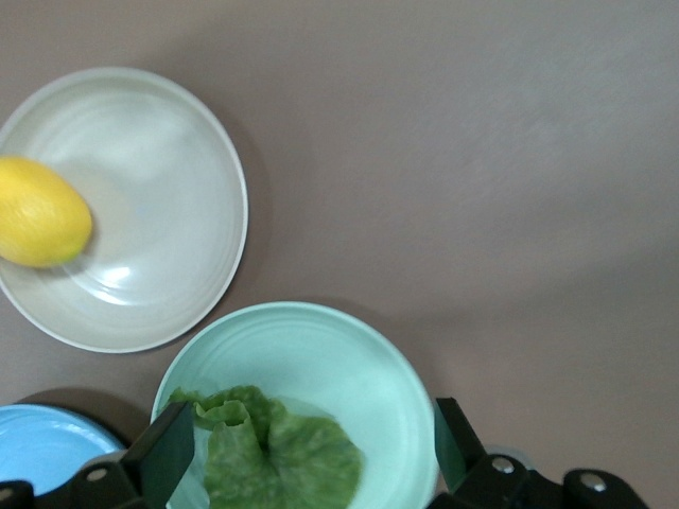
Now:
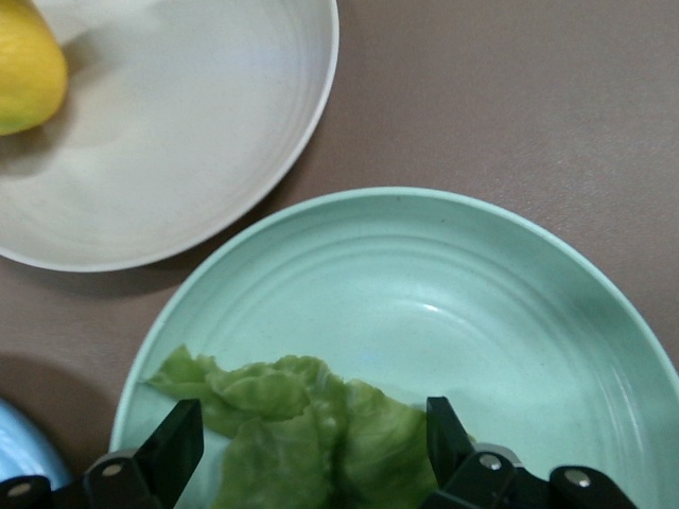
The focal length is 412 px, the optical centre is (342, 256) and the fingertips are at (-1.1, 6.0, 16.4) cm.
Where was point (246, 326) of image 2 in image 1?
[213, 369]
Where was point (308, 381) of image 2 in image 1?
[249, 398]
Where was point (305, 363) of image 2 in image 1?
[247, 389]
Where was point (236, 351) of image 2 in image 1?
[209, 384]
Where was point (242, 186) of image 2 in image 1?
[203, 285]
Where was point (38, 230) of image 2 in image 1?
[85, 321]
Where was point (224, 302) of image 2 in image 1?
[200, 360]
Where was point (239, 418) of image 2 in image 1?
[213, 422]
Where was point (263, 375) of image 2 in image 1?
[222, 405]
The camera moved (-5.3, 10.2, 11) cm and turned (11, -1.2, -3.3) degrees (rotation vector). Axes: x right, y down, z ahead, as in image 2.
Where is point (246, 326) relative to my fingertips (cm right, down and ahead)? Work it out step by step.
Match in image 1: (213, 369)
Lens distortion: small
Without the rotation = (213, 369) rotated by (-11, 1.2, 3.3) degrees = (204, 451)
Shift in y = 451 - 326 = 125 px
Pixels from centre = 451 - 256 = 195 px
Depth = (focal length * move down - pixels from centre * move ahead) / shift = (412 * 10.2 - 195 * 11) / 125 = (4202.4 - 2145) / 125 = 2057.4 / 125 = 16.5 cm
Right of the camera = (x - centre x) * depth / focal length = (246 - 342) * 16.5 / 412 = -3.8 cm
Down from the camera = (y - centre y) * depth / focal length = (326 - 256) * 16.5 / 412 = 2.8 cm
From the fingertips = (right, down, depth) - fingertips = (-3.8, 2.8, 16.5) - (-1.1, 6.0, 16.4) = (-2.7, -3.2, 0.1) cm
Between the fingers? no
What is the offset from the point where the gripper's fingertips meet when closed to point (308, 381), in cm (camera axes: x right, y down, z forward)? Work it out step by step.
Match in image 1: (249, 398)
Lens distortion: small
Without the rotation = (249, 398) rotated by (-11, 1.2, 3.3) degrees = (239, 487)
Shift in y = 487 - 381 = 106 px
Pixels from centre = 487 - 256 = 231 px
Depth = (focal length * move down - pixels from centre * move ahead) / shift = (412 * 10.2 - 231 * 11) / 106 = (4202.4 - 2541) / 106 = 1661.4 / 106 = 15.7 cm
Right of the camera = (x - centre x) * depth / focal length = (308 - 342) * 15.7 / 412 = -1.3 cm
Down from the camera = (y - centre y) * depth / focal length = (381 - 256) * 15.7 / 412 = 4.8 cm
From the fingertips = (right, down, depth) - fingertips = (-1.3, 4.8, 15.7) - (-1.1, 6.0, 16.4) = (-0.2, -1.2, -0.7) cm
Between the fingers? maybe
